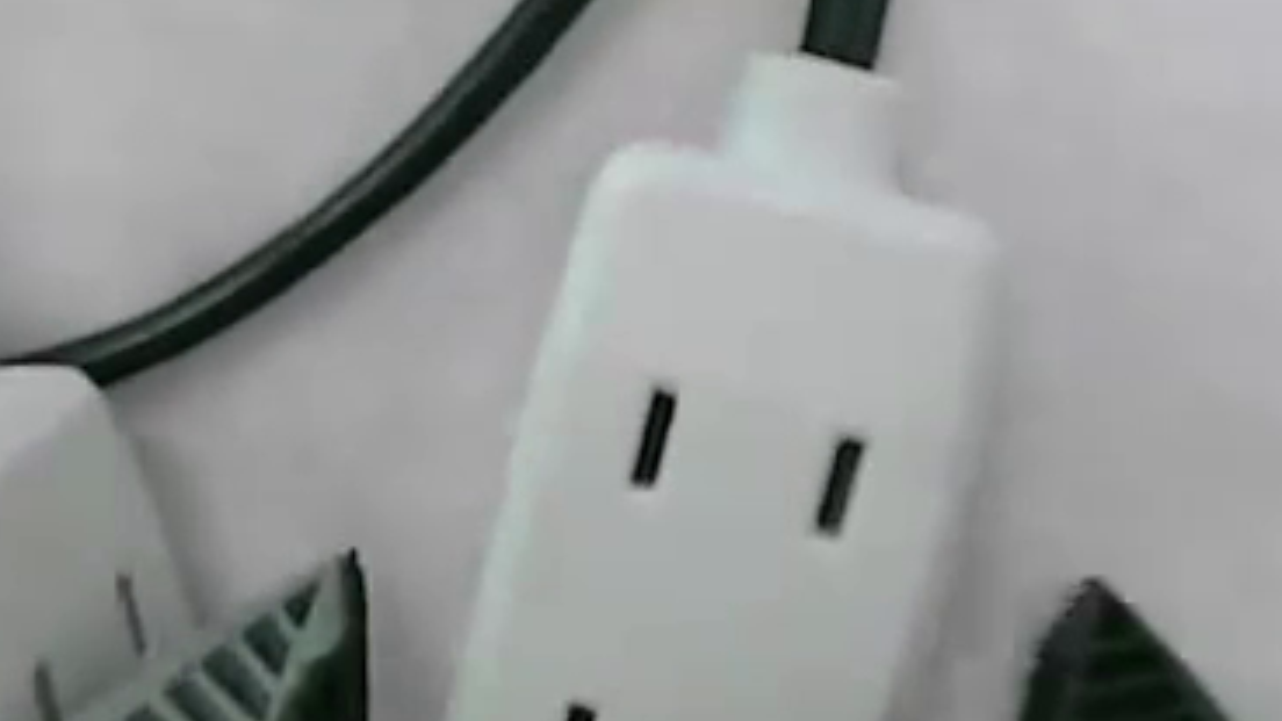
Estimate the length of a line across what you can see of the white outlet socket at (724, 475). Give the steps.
Real size ≈ 2.8 cm
Edge pixels: (519, 419), (959, 539)
Size in pixels = √((959 - 519)² + (539 - 419)²) = 456 px
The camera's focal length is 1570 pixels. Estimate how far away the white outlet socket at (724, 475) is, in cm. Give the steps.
Depth = focal length × real size / size in pixels = 1570 × 2.8 / 456 = 9.6 cm
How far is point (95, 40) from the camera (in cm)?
12.0
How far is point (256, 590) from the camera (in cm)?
12.9
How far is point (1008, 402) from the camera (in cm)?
11.8
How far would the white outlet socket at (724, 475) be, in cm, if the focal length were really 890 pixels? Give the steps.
Depth = focal length × real size / size in pixels = 890 × 2.8 / 456 = 5.5 cm
